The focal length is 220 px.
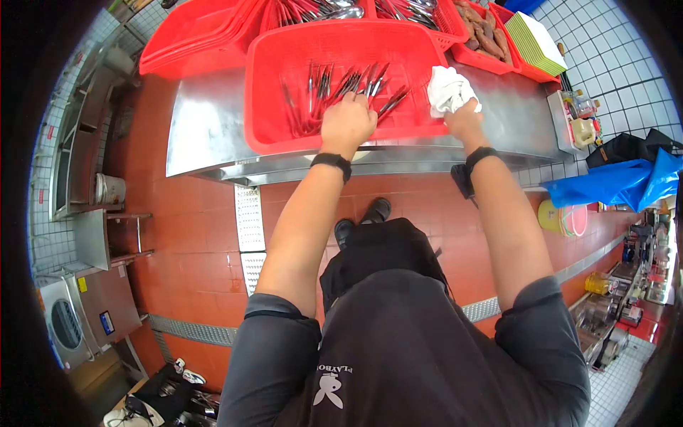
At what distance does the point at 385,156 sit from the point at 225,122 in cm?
68.5

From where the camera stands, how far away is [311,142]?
44.9cm

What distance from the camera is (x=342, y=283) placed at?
535 mm

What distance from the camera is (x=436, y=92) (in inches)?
17.04

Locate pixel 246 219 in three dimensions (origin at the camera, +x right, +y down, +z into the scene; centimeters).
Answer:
(-76.5, -0.4, 133.2)

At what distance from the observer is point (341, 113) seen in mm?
353

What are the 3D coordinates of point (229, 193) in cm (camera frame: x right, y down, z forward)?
(-91.0, -18.5, 131.4)

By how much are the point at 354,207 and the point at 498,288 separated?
4.104ft

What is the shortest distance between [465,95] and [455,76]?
61 mm

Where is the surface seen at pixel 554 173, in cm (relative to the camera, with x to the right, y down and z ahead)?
(119.3, -28.8, 91.8)

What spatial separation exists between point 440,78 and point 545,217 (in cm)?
204.0

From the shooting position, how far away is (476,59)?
531 millimetres

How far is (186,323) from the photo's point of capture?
132.7 centimetres

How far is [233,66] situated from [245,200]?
38.52 inches

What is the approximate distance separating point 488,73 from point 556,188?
827 mm

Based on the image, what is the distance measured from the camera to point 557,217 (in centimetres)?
141.1

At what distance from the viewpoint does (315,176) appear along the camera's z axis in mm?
310

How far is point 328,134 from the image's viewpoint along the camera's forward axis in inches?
14.19
